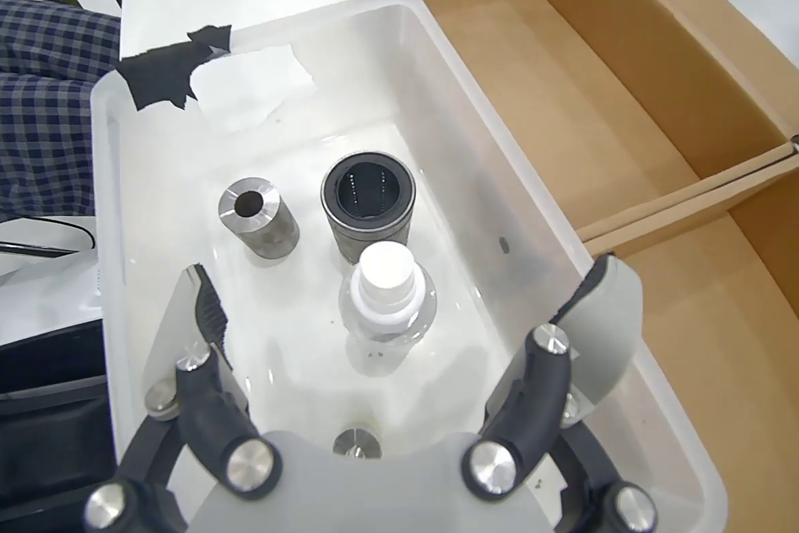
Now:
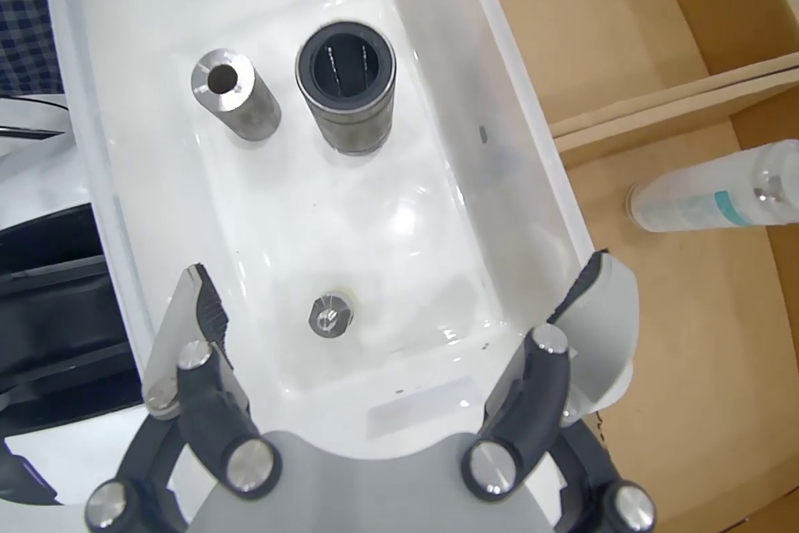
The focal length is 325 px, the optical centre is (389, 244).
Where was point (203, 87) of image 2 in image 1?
[230, 211]
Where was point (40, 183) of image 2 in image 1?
[44, 302]
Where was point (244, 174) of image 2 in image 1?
[259, 293]
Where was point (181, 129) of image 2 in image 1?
[200, 249]
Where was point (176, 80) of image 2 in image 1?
[202, 205]
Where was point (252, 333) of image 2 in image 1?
hidden
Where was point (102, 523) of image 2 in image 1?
on the gripper
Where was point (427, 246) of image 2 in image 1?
[453, 363]
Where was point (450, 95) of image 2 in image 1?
[463, 210]
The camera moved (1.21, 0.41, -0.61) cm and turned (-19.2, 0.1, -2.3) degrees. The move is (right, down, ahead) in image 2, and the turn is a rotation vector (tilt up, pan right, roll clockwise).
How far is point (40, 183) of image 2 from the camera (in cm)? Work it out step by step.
In image 1: (44, 302)
Lens distortion: too large to triangulate
Depth: about 45.7 cm
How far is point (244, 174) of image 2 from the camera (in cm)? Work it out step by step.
In image 1: (259, 293)
Lens distortion: small
Without the rotation = (259, 293) rotated by (19.2, -0.1, 2.3) degrees = (258, 178)
Shift in x = 258 - 244 = 14 px
Pixels from centre = 258 - 389 = -131 px
Depth = (focal length * move right - pixels from centre * move ahead) / shift = (325 * 1.21 - (-131) * (-0.61)) / 14 = (393.25 - 79.91) / 14 = 313.34 / 14 = 22.4 cm
